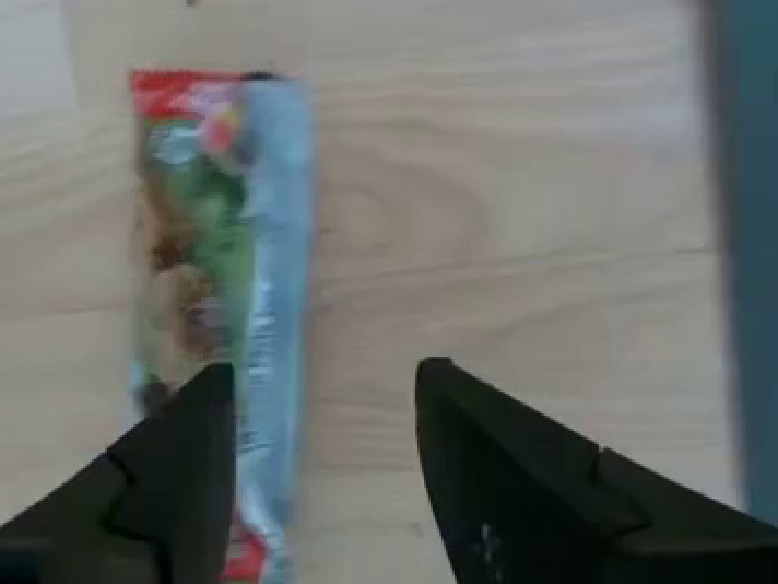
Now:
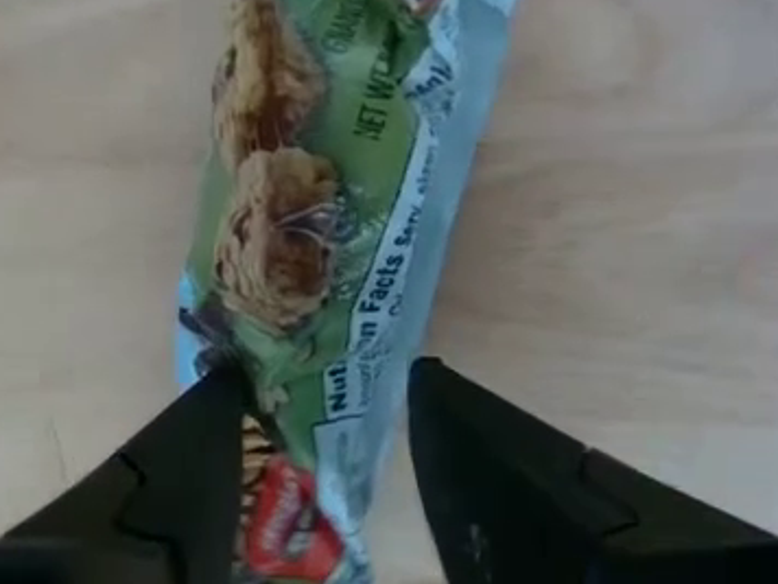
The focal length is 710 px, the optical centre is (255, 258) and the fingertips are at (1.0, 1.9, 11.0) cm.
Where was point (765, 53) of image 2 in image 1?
[461, 220]
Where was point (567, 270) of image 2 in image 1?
[370, 363]
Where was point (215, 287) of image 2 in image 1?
[150, 370]
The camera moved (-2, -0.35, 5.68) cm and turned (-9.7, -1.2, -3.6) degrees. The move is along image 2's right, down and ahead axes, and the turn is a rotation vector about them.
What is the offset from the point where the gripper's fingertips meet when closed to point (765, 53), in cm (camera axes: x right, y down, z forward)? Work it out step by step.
Same point in image 1: (461, 220)
Lens distortion: small
With the camera's turn undone = (461, 220) rotated by (9.7, 1.2, 3.6) degrees = (488, 111)
Disparity in x = 488 - 765 = -277 px
Pixels from centre = 488 - 255 = 233 px
Depth = (focal length * move right - pixels from centre * move ahead) / disparity = (710 * (-2) - 233 * 5.68) / (-277) = (-1420 - 1323.44) / (-277) = -2743.44 / (-277) = 9.9 cm
Right of the camera = (x - centre x) * depth / focal length = (765 - 255) * 9.9 / 710 = 7.1 cm
Down from the camera = (y - centre y) * depth / focal length = (53 - 258) * 9.9 / 710 = -2.9 cm
Offset = (right, down, depth) - fingertips = (7.1, -2.9, 9.9) - (1.0, 1.9, 11.0) = (6.1, -4.8, -1.1) cm
Would closing now pinch that exact spot? no
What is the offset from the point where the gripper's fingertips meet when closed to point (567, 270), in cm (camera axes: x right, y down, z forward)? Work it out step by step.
Same point in image 1: (370, 363)
Lens distortion: small
With the camera's turn undone = (370, 363) rotated by (9.7, 1.2, 3.6) degrees = (381, 250)
Disparity in x = 381 - 567 = -186 px
Pixels from centre = 381 - 255 = 126 px
Depth = (focal length * move right - pixels from centre * move ahead) / disparity = (710 * (-2) - 126 * 5.68) / (-186) = (-1420 - 715.68) / (-186) = -2135.68 / (-186) = 11.5 cm
Right of the camera = (x - centre x) * depth / focal length = (567 - 255) * 11.5 / 710 = 5.1 cm
Down from the camera = (y - centre y) * depth / focal length = (270 - 258) * 11.5 / 710 = 0.2 cm
Offset = (right, down, depth) - fingertips = (5.1, 0.2, 11.5) - (1.0, 1.9, 11.0) = (4.1, -1.7, 0.5) cm
Would closing now pinch that exact spot? maybe
